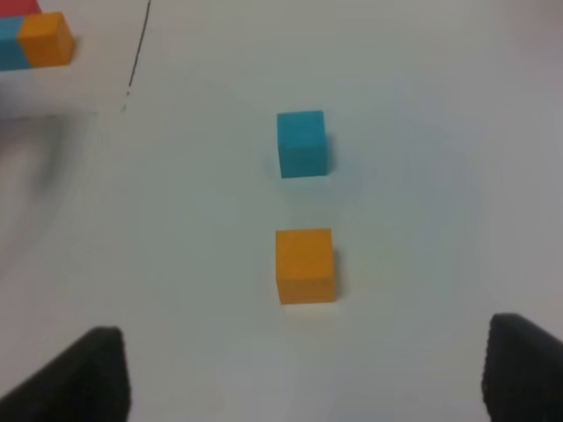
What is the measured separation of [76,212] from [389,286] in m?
0.265

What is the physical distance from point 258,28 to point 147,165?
229 mm

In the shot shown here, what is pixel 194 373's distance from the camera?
357 mm

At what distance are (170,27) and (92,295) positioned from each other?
1.157 ft

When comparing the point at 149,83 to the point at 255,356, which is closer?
the point at 255,356

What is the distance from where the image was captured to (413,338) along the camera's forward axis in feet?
1.190

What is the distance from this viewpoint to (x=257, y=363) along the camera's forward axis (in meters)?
0.358

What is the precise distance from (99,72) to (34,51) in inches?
2.72

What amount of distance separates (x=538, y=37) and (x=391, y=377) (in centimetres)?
41.6

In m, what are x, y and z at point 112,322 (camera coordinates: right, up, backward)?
(-0.120, -0.078, -0.384)

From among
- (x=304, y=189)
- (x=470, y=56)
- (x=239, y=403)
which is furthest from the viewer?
(x=470, y=56)

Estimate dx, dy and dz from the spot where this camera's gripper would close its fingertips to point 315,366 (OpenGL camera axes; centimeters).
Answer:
(1.9, -7.1, -23.5)

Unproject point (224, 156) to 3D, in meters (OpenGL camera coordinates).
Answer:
(-0.050, 0.052, -0.482)

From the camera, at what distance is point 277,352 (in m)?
0.362

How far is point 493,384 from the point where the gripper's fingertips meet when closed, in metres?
0.047

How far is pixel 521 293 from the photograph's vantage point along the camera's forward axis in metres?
0.379

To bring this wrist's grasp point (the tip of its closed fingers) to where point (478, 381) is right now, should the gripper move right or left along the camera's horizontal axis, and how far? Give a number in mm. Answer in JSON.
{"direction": "right", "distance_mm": 123}

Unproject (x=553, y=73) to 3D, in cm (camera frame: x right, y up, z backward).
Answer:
(26.9, 13.9, -52.6)

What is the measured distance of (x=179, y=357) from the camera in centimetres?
36.4

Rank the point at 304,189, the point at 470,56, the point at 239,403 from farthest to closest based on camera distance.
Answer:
1. the point at 470,56
2. the point at 304,189
3. the point at 239,403

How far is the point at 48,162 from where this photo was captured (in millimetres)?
490

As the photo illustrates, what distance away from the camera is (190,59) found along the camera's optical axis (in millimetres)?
577

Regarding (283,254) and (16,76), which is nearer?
(283,254)

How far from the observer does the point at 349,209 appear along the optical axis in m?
0.435

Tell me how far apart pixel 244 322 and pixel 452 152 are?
0.238 m

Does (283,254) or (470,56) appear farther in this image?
(470,56)

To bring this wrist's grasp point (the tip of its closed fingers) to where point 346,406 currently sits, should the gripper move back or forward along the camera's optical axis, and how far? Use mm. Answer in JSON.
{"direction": "forward", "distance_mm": 218}
